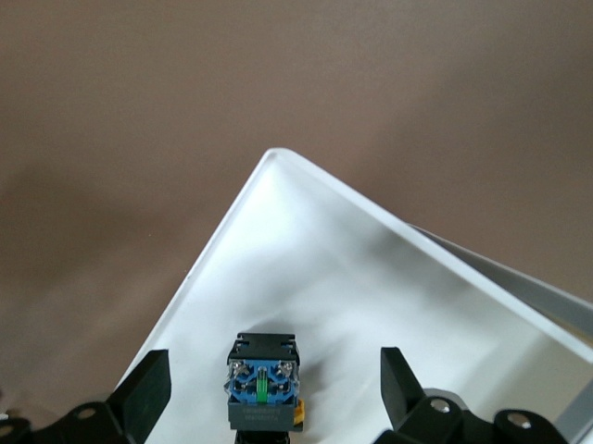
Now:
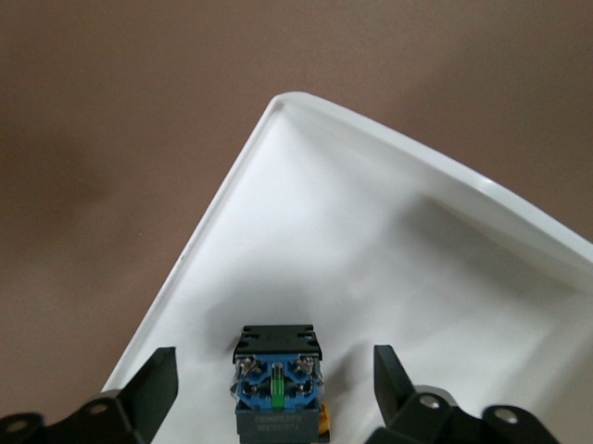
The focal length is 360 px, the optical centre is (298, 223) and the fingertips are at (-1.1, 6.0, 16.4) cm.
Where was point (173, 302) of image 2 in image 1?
[180, 311]
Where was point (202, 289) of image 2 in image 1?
[204, 302]
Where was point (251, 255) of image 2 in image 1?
[245, 276]
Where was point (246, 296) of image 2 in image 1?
[240, 309]
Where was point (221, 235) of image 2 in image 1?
[221, 259]
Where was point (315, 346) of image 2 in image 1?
[294, 354]
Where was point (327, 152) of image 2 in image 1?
[311, 193]
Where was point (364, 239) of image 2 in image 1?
[340, 265]
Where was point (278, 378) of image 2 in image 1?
[263, 378]
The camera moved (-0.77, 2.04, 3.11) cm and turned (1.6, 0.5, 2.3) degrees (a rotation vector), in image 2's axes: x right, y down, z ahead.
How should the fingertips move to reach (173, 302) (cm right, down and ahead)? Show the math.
In image 1: (180, 311)
Lens distortion: small
With the camera's turn undone = (180, 311) rotated by (-1.6, -0.5, -2.3) degrees = (179, 327)
Disparity in y = 327 - 302 = 25 px
Pixels from centre = 327 - 223 = 104 px
Depth = (focal length * move down - pixels from centre * move ahead) / disparity = (360 * 2.04 - 104 * 3.11) / 25 = (734.4 - 323.44) / 25 = 410.96 / 25 = 16.4 cm
Right of the camera = (x - centre x) * depth / focal length = (173 - 298) * 16.4 / 360 = -5.7 cm
Down from the camera = (y - centre y) * depth / focal length = (302 - 223) * 16.4 / 360 = 3.6 cm
Offset = (right, down, depth) - fingertips = (-5.7, 3.6, 16.4) - (-1.1, 6.0, 16.4) = (-4.6, -2.4, 0.0) cm
Between the fingers? no
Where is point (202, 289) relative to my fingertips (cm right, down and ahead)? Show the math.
In image 1: (204, 302)
Lens distortion: small
With the camera's turn undone = (204, 302) rotated by (-1.6, -0.5, -2.3) degrees = (203, 317)
Disparity in y = 317 - 289 = 28 px
Pixels from centre = 317 - 223 = 94 px
Depth = (focal length * move down - pixels from centre * move ahead) / disparity = (360 * 2.04 - 94 * 3.11) / 28 = (734.4 - 292.34) / 28 = 442.06 / 28 = 15.8 cm
Right of the camera = (x - centre x) * depth / focal length = (202 - 298) * 15.8 / 360 = -4.2 cm
Down from the camera = (y - centre y) * depth / focal length = (289 - 223) * 15.8 / 360 = 2.9 cm
Offset = (right, down, depth) - fingertips = (-4.2, 2.9, 15.8) - (-1.1, 6.0, 16.4) = (-3.1, -3.1, -0.6) cm
Between the fingers? no
